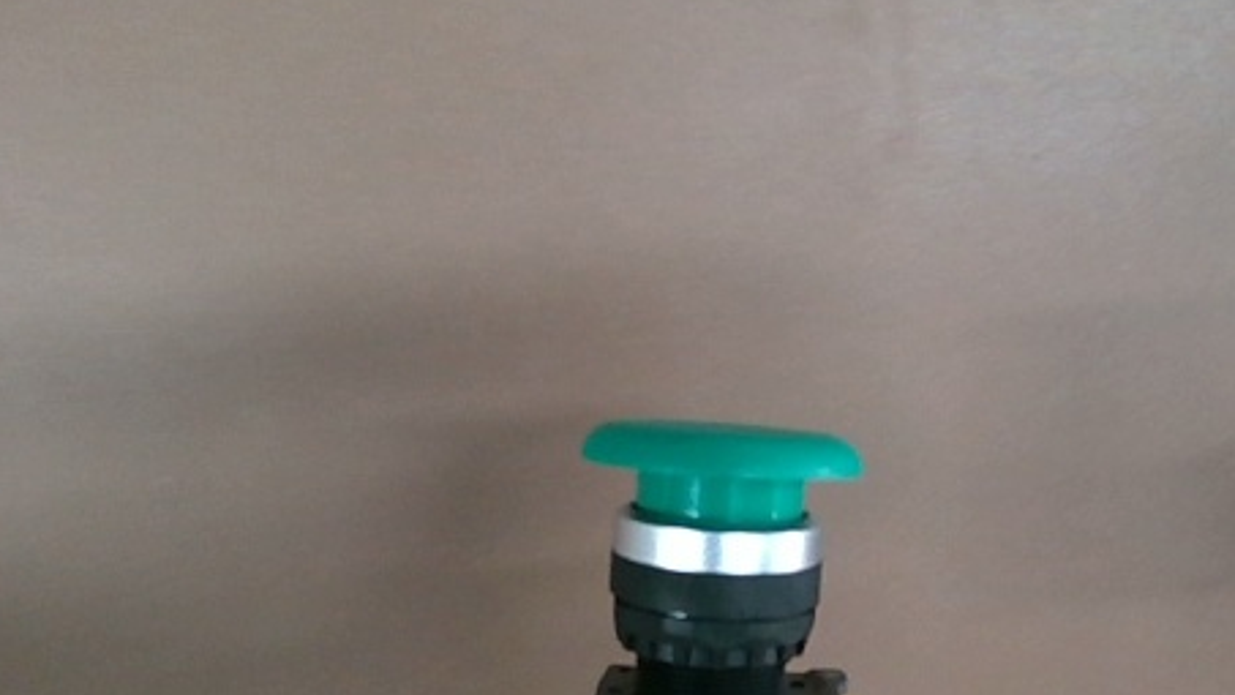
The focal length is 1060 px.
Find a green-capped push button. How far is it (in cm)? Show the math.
Pixel: (710, 475)
Edges: (720, 530), (725, 424)
Size in the image = √((725 − 720)² + (530 − 424)²) = 106 px
Physical size ≈ 1.3 cm
Distance from the camera = focal length × physical size ÷ size in the image = 1060 × 1.3 ÷ 106 = 13.0 cm
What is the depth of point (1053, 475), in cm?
28.5
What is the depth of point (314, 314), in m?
0.262
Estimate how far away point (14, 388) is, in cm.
26.2
